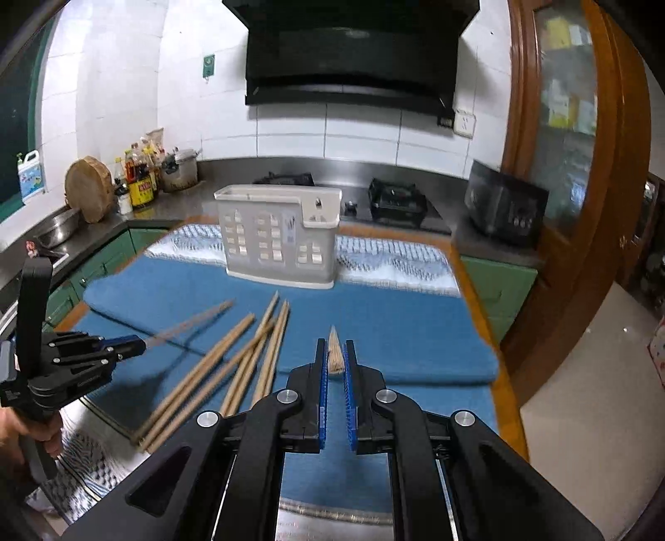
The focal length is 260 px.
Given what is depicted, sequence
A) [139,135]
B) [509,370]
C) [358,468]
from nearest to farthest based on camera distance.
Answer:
[358,468], [509,370], [139,135]

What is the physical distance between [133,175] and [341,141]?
938mm

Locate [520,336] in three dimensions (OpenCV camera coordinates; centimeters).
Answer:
(71.6, 20.0, 76.2)

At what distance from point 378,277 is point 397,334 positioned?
0.135 metres

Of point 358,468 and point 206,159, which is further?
point 206,159

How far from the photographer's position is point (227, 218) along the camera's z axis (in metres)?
0.366

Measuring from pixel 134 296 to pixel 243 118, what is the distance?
1026 millimetres

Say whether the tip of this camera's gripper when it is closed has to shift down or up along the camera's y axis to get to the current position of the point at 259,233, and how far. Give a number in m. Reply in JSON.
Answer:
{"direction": "up", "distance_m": 0.111}

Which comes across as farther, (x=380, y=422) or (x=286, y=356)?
(x=286, y=356)

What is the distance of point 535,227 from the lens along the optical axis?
0.634 m

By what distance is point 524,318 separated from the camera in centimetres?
74.1

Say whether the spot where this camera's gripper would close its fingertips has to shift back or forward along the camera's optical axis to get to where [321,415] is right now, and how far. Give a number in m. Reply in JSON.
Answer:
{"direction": "back", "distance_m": 0.054}

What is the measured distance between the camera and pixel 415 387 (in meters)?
0.267

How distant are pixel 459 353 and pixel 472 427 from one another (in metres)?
0.261

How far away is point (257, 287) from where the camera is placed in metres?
0.399

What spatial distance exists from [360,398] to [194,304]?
0.351 meters

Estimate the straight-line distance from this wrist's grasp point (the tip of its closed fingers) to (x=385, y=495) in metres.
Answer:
0.164

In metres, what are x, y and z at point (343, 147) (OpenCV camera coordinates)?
(0.053, -0.604, 1.026)

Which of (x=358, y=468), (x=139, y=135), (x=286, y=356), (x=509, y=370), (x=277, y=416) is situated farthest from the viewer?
(x=139, y=135)

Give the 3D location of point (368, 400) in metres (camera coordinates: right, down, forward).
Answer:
(0.013, 0.040, 0.081)

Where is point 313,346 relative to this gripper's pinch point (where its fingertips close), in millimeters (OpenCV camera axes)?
(-23, 40, 177)

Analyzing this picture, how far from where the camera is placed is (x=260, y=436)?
6.1 cm

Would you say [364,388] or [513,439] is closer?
[364,388]

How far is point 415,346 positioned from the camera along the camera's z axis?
305 mm

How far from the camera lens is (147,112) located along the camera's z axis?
873 mm

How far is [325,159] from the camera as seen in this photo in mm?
1046

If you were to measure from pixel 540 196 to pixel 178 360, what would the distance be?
97.8 centimetres
